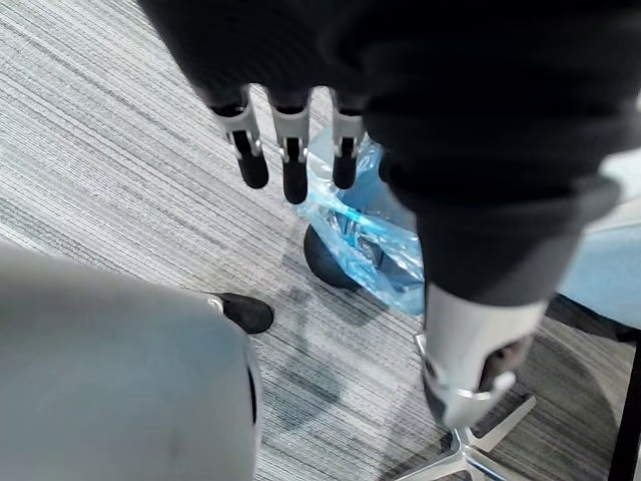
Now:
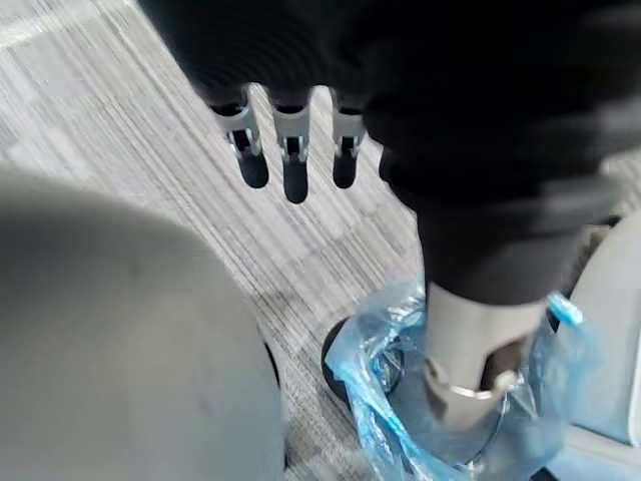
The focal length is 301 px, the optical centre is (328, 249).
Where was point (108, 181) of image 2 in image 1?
[7, 150]
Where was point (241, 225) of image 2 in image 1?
[164, 152]
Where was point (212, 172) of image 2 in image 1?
[110, 107]
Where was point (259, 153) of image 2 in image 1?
on the gripper
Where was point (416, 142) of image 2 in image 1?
on the gripper
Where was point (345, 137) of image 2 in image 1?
on the gripper
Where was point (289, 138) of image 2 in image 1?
on the gripper
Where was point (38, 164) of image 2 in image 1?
out of view
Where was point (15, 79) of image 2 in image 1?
out of view
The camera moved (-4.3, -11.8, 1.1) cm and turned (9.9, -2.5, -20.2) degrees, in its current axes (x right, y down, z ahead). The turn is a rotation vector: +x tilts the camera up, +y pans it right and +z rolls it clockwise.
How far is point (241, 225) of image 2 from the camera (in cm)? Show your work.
Same point in image 1: (164, 152)
Lens distortion: small
Without the rotation = (164, 152) rotated by (-9.9, 2.5, 20.2) degrees = (220, 163)
Shift in y = 163 − 225 = -62 px
Pixels from centre = 163 − 249 = -86 px
Depth = (focal length × move down − pixels from centre × move ahead) ÷ shift = (301 × (-11.8) − (-86) × 1.1) ÷ (-62) = (-3551.8 − (-94.6)) ÷ (-62) = -3457.2 ÷ (-62) = 55.8 cm
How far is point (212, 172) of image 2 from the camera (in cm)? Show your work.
Same point in image 1: (110, 107)
Lens distortion: small
Without the rotation = (110, 107) rotated by (-9.9, 2.5, 20.2) degrees = (192, 112)
Shift in y = 112 − 172 = -60 px
Pixels from centre = 112 − 249 = -137 px
Depth = (focal length × move down − pixels from centre × move ahead) ÷ shift = (301 × (-11.8) − (-137) × 1.1) ÷ (-60) = (-3551.8 − (-150.7)) ÷ (-60) = -3401.1 ÷ (-60) = 56.7 cm
